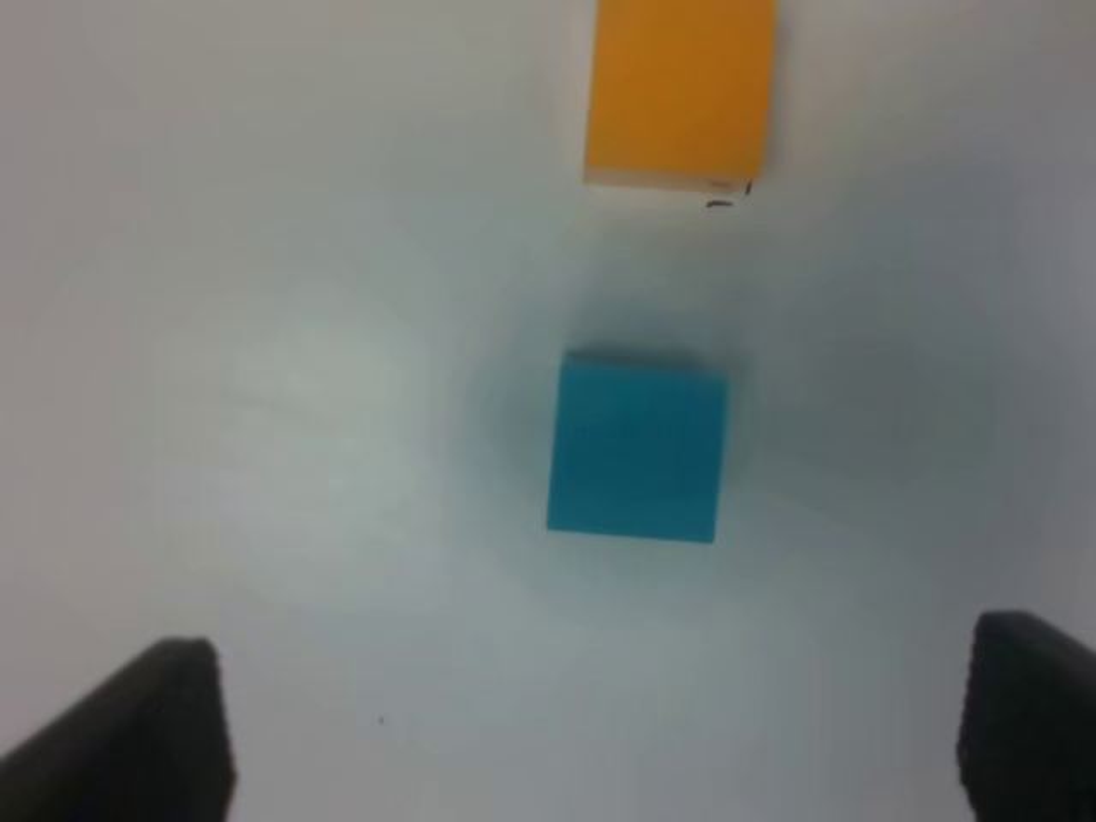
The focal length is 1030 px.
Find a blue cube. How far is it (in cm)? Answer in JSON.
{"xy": [637, 446], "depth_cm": 24.0}
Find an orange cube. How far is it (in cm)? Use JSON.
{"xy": [680, 88], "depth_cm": 22.8}
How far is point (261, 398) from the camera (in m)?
0.281
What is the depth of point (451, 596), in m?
0.284
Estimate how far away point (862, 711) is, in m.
0.283
